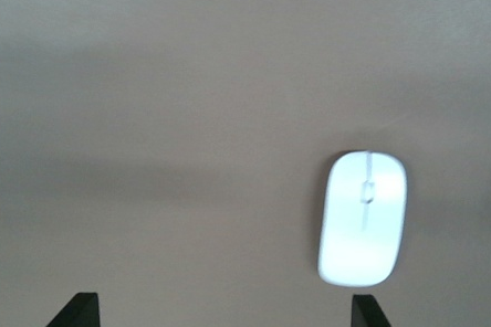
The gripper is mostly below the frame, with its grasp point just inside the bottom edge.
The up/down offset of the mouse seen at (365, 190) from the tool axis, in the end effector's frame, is 2.5 cm up.
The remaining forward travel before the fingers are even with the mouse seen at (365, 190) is 14.5 cm.
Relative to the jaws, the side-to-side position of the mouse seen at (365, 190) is 9.1 cm to the right.
